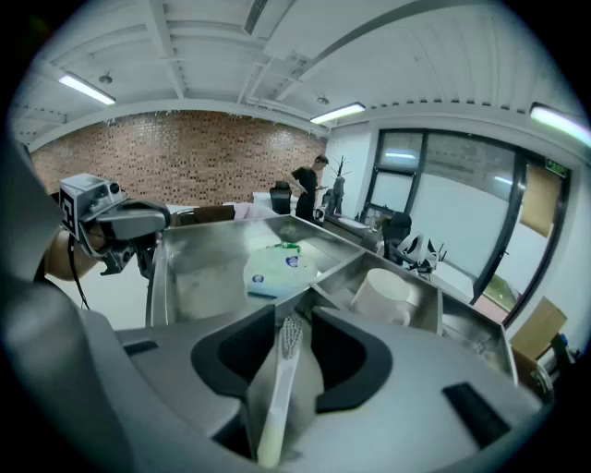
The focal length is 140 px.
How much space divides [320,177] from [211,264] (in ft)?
12.917

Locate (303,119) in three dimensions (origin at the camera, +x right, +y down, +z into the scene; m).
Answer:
(0.242, -2.854, 2.851)

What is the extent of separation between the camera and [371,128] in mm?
2246

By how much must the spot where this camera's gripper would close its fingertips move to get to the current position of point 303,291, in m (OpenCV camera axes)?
(0.022, 0.032, 0.101)

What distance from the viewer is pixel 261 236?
1.762ft

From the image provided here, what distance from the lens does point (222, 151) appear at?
2.689 m

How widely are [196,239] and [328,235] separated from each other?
0.423 m

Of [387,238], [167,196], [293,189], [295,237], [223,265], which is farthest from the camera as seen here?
[293,189]

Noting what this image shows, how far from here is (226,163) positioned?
2.866 m

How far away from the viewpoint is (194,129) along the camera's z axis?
221.3cm

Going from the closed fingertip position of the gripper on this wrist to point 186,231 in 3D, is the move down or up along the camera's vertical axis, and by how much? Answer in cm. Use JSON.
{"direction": "up", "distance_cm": 6.8}

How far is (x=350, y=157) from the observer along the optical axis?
2.855m

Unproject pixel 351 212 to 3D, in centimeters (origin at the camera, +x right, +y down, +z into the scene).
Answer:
(130.3, -52.8, 301.0)

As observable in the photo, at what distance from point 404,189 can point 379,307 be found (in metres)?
3.013

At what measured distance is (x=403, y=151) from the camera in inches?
81.76

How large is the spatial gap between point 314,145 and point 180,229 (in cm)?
412.6

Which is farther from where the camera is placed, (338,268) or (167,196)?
(167,196)

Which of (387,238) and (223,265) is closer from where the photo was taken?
(223,265)

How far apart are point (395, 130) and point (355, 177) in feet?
4.426

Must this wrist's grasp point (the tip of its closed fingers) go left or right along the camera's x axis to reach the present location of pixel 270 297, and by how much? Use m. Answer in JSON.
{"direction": "left", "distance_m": 0.043}

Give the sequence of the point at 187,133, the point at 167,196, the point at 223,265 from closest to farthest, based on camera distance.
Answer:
the point at 223,265, the point at 187,133, the point at 167,196

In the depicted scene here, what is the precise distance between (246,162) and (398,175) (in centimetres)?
333.9

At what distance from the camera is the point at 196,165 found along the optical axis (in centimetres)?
259.3

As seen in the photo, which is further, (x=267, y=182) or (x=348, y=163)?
(x=267, y=182)

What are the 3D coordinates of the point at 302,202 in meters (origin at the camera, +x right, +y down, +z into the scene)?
(0.163, -0.612, 2.513)

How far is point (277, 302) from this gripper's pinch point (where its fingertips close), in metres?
0.084

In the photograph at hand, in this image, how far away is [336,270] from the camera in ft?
0.878
